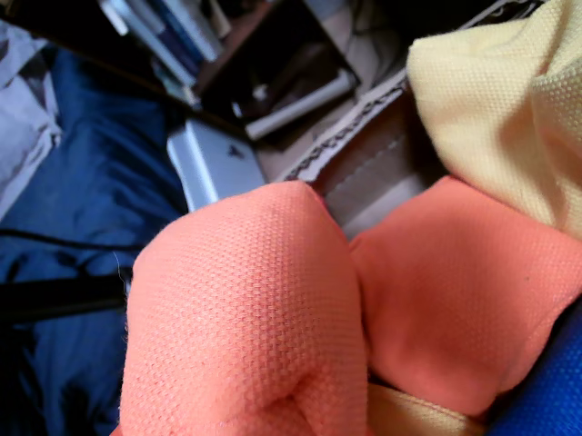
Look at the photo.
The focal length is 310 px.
Q: the box wall at <365, 146> further than 5.8 cm from cam
A: Yes
Q: pixel <534, 383> further than 3 cm from cam
A: Yes
Q: the yellow bag at <510, 109> further than 11 cm from cam
A: No
